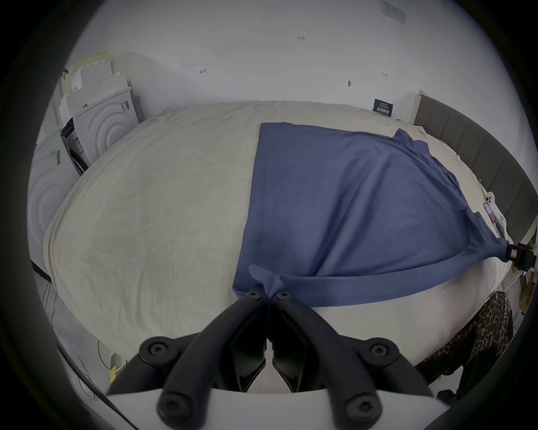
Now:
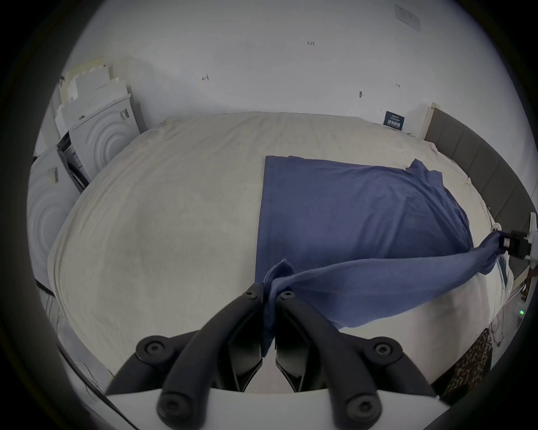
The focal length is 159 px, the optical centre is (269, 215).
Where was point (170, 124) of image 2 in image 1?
[169, 113]
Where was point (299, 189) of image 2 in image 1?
[290, 141]
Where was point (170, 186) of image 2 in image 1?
[173, 148]
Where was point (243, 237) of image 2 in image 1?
[240, 170]
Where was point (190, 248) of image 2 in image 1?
[190, 182]
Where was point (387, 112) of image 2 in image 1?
[376, 100]
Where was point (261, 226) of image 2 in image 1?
[257, 162]
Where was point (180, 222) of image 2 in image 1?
[182, 167]
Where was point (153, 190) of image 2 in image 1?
[157, 153]
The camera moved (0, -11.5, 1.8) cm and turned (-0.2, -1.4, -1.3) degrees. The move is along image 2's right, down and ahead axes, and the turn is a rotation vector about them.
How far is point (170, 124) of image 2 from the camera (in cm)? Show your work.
Match in image 1: (169, 113)
Lens distortion: too large to triangulate
Depth by eye ≈ 75.4 cm
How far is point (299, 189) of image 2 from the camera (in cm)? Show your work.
Match in image 1: (290, 141)
Lens distortion: too large to triangulate
Depth by eye ≈ 31.8 cm
